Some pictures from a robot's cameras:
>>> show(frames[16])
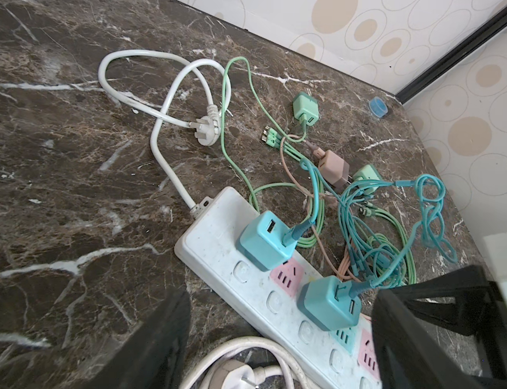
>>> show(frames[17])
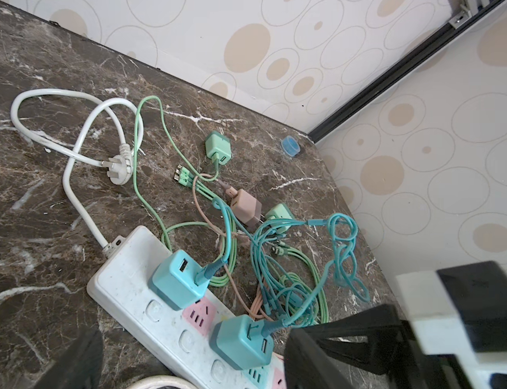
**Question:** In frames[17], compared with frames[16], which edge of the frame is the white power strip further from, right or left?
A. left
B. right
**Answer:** B

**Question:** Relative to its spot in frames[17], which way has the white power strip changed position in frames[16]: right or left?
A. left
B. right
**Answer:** B

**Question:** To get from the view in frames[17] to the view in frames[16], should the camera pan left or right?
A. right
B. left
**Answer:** B

